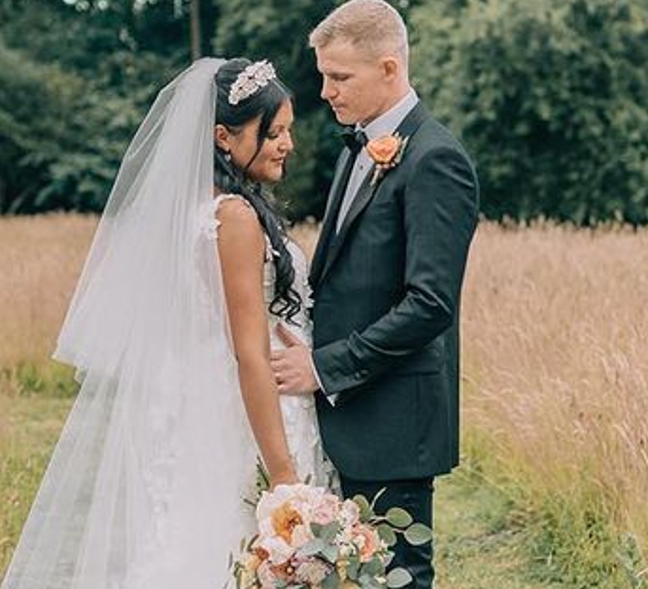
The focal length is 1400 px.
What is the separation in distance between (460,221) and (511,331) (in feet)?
19.2

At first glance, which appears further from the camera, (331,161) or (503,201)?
(331,161)

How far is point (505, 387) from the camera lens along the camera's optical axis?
856 centimetres

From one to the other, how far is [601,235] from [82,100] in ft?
94.3

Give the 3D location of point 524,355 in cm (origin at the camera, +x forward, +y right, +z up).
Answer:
(898, 126, -39)

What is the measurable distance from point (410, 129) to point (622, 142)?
2549cm

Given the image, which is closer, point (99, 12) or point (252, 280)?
point (252, 280)

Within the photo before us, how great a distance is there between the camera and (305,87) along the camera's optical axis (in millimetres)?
39670

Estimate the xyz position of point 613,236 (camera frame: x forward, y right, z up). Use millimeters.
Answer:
(14582, 2951, 588)

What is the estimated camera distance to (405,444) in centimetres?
381

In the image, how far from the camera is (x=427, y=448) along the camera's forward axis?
151 inches

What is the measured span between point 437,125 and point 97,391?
1209mm

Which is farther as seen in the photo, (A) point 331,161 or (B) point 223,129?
(A) point 331,161

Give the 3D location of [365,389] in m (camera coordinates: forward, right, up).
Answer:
(3.84, 0.11, -0.26)

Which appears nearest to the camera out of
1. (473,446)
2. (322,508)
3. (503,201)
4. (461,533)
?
(322,508)

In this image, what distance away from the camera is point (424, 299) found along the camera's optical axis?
365 cm

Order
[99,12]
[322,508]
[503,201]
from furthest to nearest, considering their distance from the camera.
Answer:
[99,12] → [503,201] → [322,508]

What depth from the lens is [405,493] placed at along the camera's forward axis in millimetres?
3897

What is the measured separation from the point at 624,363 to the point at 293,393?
3.88 meters

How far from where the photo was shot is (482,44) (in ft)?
89.7

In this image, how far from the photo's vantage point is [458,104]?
28213mm

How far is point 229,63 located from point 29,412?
22.8 ft

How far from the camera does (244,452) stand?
12.3ft
